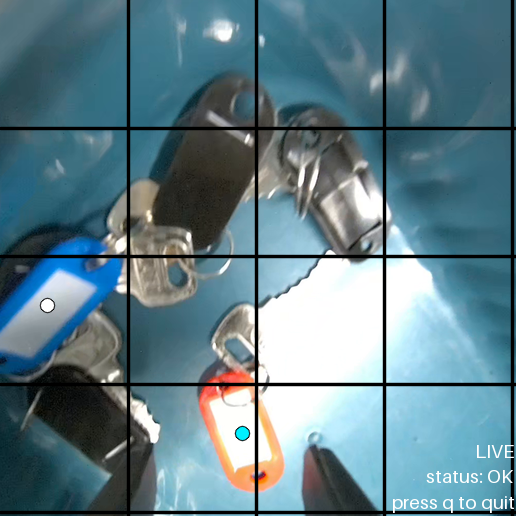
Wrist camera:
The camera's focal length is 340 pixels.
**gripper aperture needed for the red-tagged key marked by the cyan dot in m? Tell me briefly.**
It measures about 0.022m.

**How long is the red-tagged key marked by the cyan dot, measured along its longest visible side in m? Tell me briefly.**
That's around 0.047m.

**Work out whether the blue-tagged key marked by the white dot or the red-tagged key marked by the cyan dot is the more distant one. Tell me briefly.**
The red-tagged key is further away.

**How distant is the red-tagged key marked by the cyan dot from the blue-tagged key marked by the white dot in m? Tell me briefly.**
0.075m or so.

